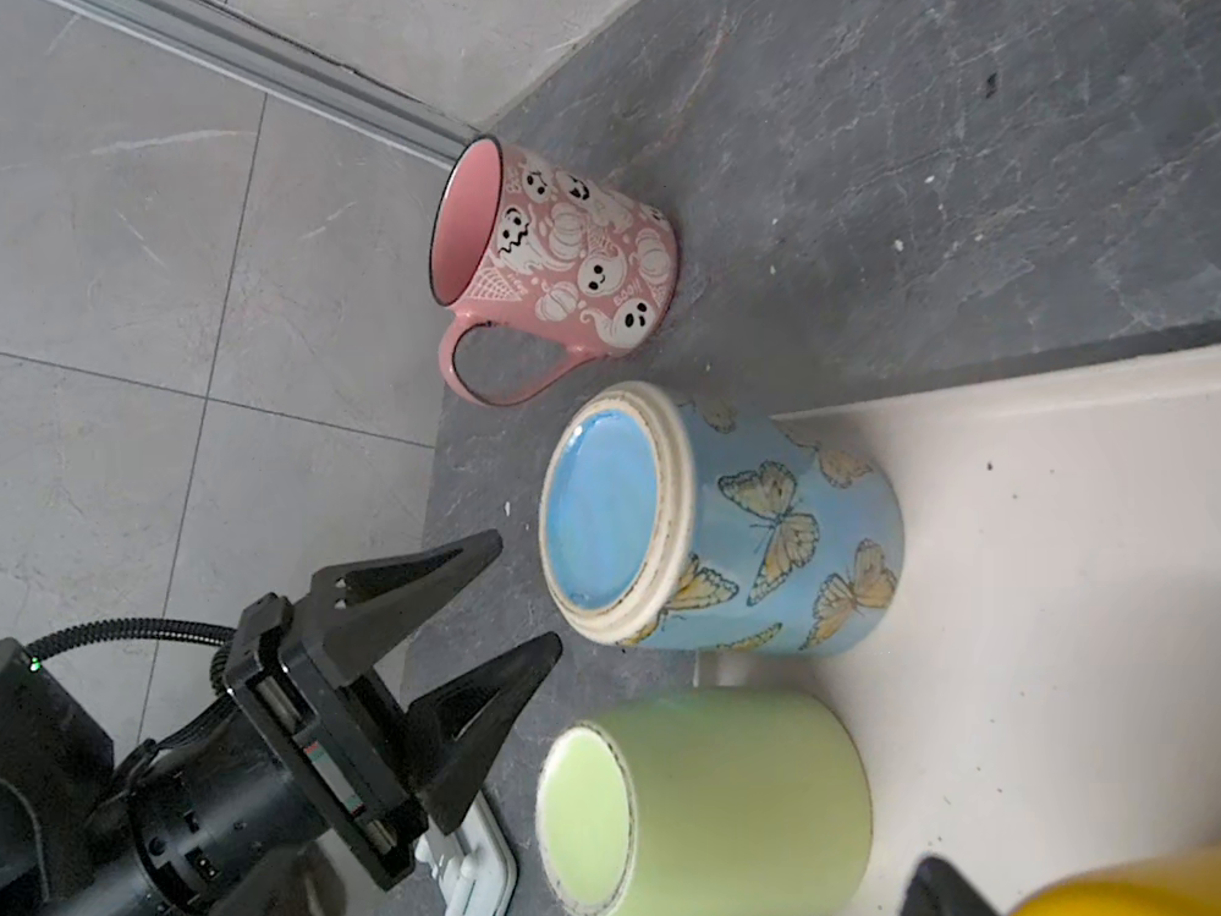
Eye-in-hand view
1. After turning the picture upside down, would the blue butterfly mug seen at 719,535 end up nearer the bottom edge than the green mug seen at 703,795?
yes
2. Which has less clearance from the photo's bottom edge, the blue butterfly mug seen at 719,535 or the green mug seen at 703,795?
the green mug
